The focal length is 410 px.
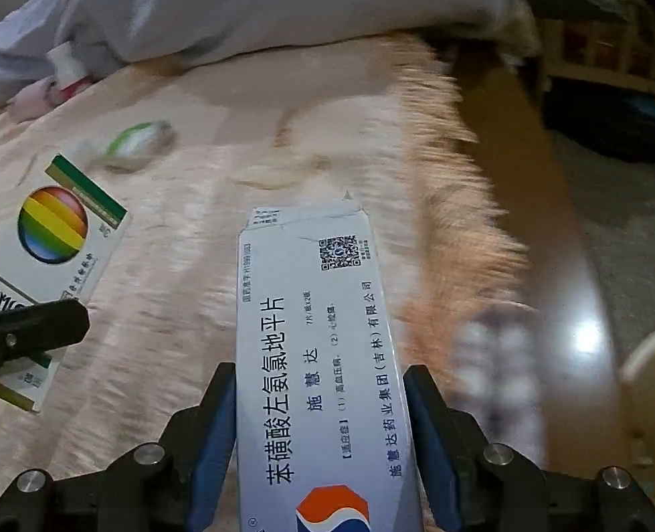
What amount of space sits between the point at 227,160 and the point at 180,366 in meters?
0.17

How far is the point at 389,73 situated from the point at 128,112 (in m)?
0.31

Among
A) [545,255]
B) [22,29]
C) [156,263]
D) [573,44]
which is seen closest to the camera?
[545,255]

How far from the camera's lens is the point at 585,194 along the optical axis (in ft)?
2.61

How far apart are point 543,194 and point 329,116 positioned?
152mm

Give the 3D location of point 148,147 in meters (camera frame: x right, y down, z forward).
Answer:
(-0.156, -0.104, 0.327)

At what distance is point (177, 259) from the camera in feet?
0.77

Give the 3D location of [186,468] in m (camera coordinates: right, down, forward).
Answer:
(-0.027, 0.039, 0.070)

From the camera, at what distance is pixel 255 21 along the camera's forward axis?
295 millimetres

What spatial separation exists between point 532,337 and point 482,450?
83 mm

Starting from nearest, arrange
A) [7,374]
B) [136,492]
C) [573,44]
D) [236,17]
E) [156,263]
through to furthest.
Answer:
[136,492], [7,374], [156,263], [236,17], [573,44]

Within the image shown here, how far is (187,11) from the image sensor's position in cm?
30.4

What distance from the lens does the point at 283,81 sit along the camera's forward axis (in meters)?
0.32

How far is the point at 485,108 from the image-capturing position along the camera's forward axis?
10.89 inches

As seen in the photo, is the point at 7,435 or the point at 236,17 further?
the point at 236,17

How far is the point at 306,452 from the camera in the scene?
8.9 cm

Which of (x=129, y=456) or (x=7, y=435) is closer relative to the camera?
(x=129, y=456)

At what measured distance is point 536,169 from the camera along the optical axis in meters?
0.23

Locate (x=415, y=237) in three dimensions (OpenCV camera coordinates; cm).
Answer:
(4.3, -1.4, 20.1)

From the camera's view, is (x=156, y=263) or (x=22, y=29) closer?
(x=156, y=263)

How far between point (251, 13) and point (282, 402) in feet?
1.02

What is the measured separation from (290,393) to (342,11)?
29.2cm

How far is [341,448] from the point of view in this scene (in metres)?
0.09
